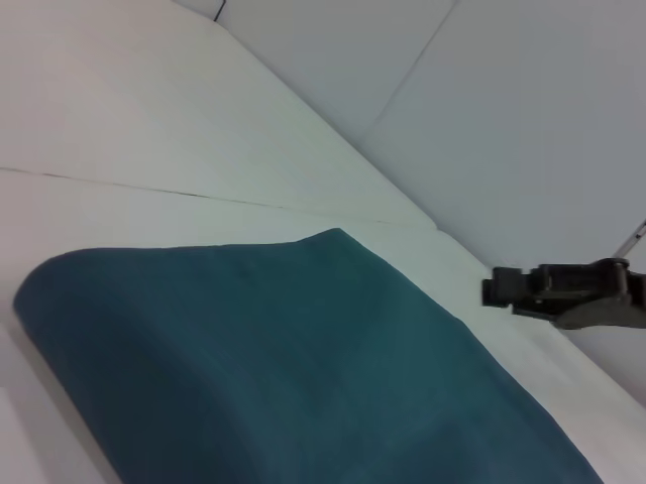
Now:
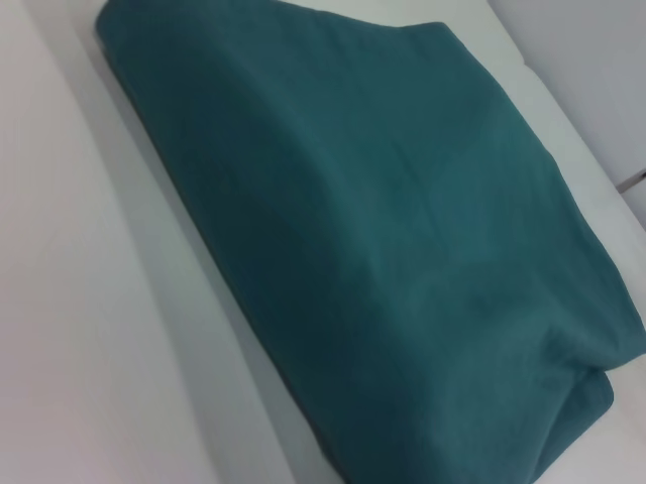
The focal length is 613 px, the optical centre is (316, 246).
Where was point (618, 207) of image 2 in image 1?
[557, 342]
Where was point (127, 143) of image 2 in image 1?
[49, 409]
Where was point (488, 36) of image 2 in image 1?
[397, 213]
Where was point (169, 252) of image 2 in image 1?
out of view
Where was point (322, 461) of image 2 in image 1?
out of view
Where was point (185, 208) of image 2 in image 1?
[110, 460]
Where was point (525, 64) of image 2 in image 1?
[438, 228]
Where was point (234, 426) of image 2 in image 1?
out of view
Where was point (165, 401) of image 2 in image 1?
out of view
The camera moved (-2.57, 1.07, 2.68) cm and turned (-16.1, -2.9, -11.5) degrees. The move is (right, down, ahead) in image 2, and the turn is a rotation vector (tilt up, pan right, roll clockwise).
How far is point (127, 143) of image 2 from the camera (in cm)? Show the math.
Match in image 1: (49, 409)
Lens distortion: small
Corrected for the turn = (49, 409) rotated by (16.1, 2.9, 11.5) degrees = (82, 182)
Disparity in x = 82 − 127 = -45 px
Pixels from centre = 82 − 316 = -234 px
Depth = (focal length × move right − pixels from centre × move ahead) ÷ disparity = (613 × (-2.57) − (-234) × 2.68) ÷ (-45) = (-1575.41 − (-627.12)) ÷ (-45) = -948.29 ÷ (-45) = 21.1 cm
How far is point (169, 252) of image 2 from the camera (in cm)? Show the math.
Match in image 1: out of view, so can't triangulate
Estimated depth ≈ 20.4 cm
